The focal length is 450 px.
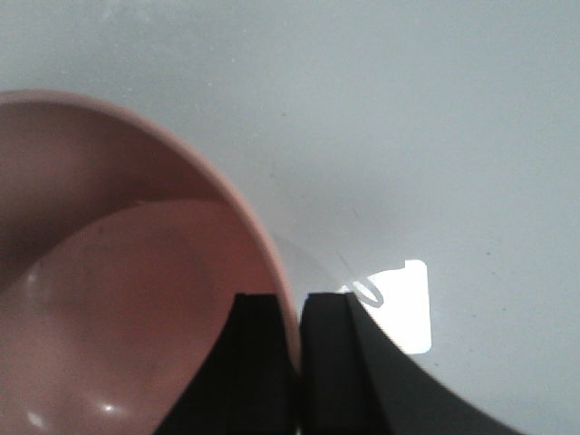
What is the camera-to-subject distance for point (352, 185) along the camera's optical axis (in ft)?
0.64

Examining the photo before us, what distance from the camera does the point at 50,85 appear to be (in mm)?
194

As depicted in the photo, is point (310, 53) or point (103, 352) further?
point (310, 53)

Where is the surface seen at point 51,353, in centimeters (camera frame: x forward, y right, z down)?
(15.8, -8.3, 5.2)

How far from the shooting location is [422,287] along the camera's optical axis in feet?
0.65

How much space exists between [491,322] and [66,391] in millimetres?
174

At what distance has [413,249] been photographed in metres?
0.20

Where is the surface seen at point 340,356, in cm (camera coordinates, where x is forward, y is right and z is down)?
(8.7, 1.0, 2.9)

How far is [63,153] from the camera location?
0.14 meters

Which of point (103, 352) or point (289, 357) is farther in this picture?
point (103, 352)

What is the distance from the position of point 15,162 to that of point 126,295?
5.9cm

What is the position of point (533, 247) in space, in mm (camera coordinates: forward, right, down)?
(199, 108, 18)

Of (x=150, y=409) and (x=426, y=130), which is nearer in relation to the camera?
(x=150, y=409)

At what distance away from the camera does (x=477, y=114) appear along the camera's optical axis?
0.643 feet

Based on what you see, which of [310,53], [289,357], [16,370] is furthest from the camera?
[310,53]

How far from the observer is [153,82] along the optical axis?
191mm

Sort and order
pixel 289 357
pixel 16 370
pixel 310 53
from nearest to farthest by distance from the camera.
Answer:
pixel 289 357 → pixel 16 370 → pixel 310 53

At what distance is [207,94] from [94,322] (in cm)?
10.0

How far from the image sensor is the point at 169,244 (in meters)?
0.17

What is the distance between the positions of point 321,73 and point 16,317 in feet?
0.49

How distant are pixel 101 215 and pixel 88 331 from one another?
0.04 metres

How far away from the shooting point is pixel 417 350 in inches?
7.90
